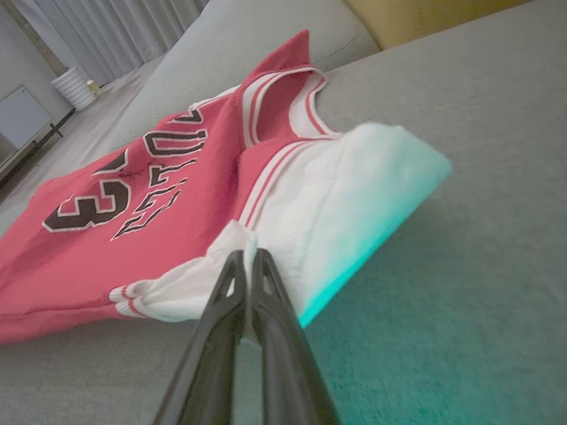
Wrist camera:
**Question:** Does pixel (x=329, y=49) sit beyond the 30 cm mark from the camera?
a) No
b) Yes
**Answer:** b

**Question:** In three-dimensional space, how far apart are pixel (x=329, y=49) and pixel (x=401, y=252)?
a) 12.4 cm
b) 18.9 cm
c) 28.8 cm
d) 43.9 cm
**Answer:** d

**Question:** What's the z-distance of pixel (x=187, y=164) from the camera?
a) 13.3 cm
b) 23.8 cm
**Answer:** b

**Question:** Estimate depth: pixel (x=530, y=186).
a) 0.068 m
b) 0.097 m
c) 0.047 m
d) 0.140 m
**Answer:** d

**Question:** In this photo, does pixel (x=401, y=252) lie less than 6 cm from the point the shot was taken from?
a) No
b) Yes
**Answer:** a

